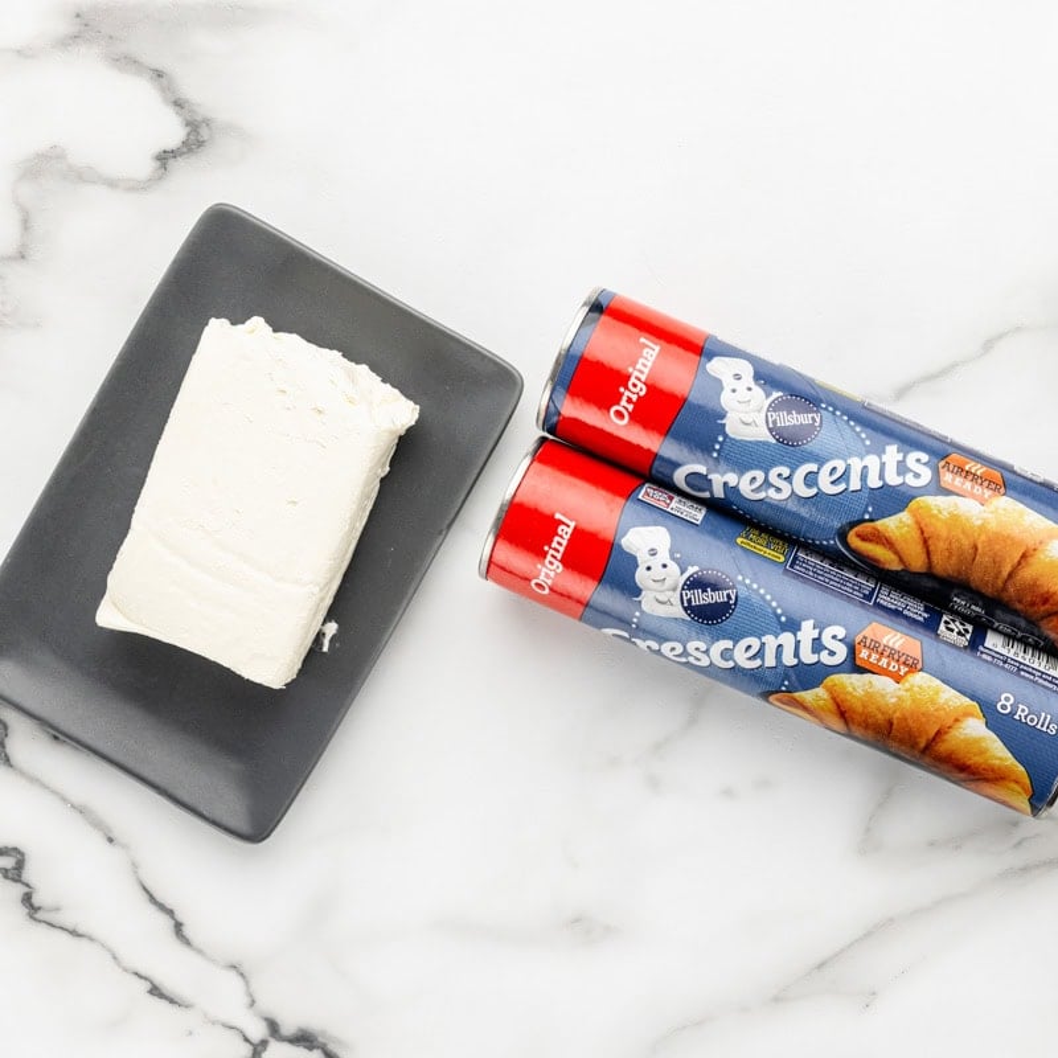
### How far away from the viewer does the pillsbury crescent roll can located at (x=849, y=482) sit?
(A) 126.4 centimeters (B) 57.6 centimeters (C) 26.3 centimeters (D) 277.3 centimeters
B

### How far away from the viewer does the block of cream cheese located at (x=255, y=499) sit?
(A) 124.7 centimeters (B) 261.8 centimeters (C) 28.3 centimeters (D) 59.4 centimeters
D

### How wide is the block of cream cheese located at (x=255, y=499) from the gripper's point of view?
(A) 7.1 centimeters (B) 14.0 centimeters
A

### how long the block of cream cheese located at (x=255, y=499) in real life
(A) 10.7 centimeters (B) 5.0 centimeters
A

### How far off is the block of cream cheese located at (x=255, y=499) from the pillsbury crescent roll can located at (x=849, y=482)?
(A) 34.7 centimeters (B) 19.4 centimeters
B

